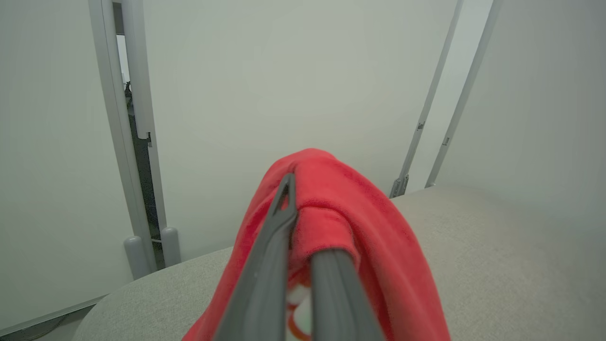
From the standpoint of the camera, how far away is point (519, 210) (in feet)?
2.259

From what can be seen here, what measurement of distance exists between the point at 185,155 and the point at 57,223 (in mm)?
285

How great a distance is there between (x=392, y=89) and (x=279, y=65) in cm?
49.5

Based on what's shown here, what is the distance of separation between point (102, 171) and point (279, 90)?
0.434 meters

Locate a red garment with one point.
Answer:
(359,227)

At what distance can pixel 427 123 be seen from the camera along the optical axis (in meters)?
1.074

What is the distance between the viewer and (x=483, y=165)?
90.6cm

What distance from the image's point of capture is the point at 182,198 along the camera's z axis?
0.588 meters

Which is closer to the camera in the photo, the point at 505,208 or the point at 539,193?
the point at 505,208

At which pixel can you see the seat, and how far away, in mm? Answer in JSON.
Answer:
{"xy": [497, 246], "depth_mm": 498}

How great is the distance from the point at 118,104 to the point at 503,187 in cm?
121.9

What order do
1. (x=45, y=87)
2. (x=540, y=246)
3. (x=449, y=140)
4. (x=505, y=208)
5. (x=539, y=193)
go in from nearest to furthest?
1. (x=45, y=87)
2. (x=540, y=246)
3. (x=505, y=208)
4. (x=539, y=193)
5. (x=449, y=140)

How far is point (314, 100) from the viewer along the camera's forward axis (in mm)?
684

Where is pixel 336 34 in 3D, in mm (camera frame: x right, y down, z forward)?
(97, -369, 625)

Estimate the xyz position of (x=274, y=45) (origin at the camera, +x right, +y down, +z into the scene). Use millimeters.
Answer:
(-62, -296, 547)

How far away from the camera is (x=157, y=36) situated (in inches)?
16.49

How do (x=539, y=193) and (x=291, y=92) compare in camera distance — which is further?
(x=539, y=193)

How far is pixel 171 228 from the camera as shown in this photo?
604 millimetres

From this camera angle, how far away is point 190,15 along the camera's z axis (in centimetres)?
43.2
